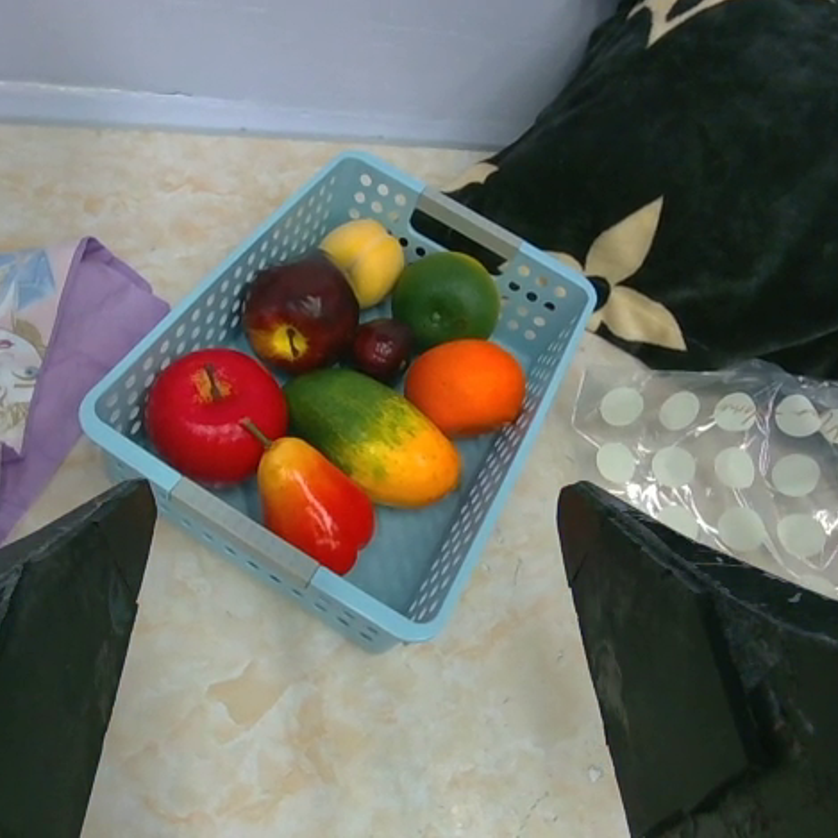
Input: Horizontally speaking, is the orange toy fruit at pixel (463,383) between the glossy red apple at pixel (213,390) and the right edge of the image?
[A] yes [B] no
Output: A
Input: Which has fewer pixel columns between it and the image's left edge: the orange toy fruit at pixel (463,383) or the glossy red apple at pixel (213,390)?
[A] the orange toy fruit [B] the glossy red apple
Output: B
